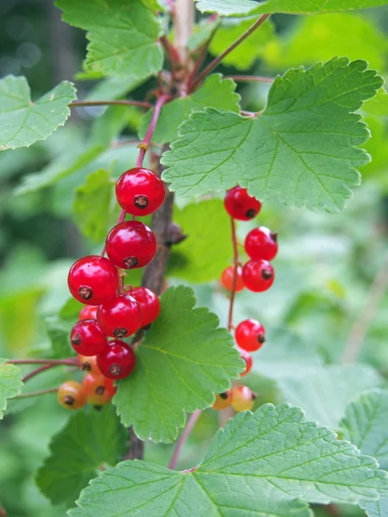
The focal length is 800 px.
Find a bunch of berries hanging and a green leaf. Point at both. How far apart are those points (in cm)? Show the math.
Bunch of berries hanging: at (113, 296), depth ≈ 15.7 cm
Green leaf: at (283, 140), depth ≈ 15.6 cm
Gap in the image plane ≈ 4.5 cm
Depth gap = 15.7 - 15.6 = 0.1 cm
Total distance = √(gap in the image plane² + depth gap²) = √(4.5² + 0.1²) = 4.5 cm
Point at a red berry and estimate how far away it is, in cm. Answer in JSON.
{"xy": [131, 245], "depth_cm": 15.2}
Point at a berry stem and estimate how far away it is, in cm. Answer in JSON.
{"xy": [234, 273], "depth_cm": 18.1}
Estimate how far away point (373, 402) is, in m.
0.184
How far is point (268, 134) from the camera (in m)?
0.158
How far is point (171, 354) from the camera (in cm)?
16.7
